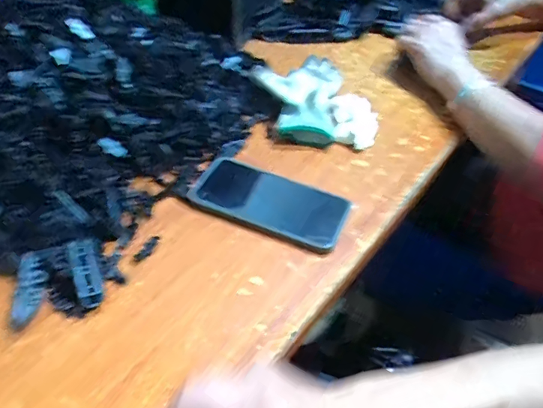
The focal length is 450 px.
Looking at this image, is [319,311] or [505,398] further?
[319,311]

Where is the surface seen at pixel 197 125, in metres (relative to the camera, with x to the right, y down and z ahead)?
(-0.091, -0.097, 0.557)

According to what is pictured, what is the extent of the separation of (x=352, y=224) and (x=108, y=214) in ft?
0.837

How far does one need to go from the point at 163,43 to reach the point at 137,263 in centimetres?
30.0

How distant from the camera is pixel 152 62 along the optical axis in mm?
554

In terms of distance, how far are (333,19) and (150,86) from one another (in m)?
0.371

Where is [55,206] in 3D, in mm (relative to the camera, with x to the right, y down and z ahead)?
(-211, 3, 440)

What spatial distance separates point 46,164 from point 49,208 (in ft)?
0.146

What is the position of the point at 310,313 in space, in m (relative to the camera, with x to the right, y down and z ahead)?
(0.034, 0.096, 0.399)

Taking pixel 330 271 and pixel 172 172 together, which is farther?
pixel 172 172

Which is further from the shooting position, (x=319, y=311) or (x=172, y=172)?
(x=172, y=172)

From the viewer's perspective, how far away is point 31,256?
41.0 cm

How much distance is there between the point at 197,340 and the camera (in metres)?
0.378

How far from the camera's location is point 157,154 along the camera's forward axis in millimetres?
523

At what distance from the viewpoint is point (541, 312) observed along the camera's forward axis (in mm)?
841

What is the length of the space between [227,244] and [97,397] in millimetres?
174

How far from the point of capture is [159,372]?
1.177 ft

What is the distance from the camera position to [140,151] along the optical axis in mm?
513

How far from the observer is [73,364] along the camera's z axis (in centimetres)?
36.2

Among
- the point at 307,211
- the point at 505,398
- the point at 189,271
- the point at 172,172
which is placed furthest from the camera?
the point at 172,172

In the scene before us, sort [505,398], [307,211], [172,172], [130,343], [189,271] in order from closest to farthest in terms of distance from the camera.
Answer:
[505,398] < [130,343] < [189,271] < [307,211] < [172,172]

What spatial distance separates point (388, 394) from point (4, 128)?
414 millimetres

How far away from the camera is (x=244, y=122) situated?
589 millimetres
